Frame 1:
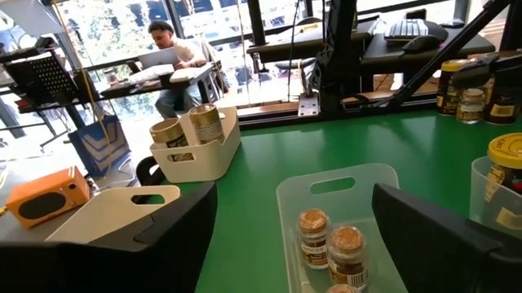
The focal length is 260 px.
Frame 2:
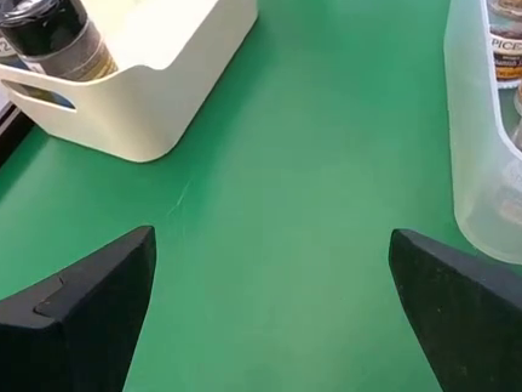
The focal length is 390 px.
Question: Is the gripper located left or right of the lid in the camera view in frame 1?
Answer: left

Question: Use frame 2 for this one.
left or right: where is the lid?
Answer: left

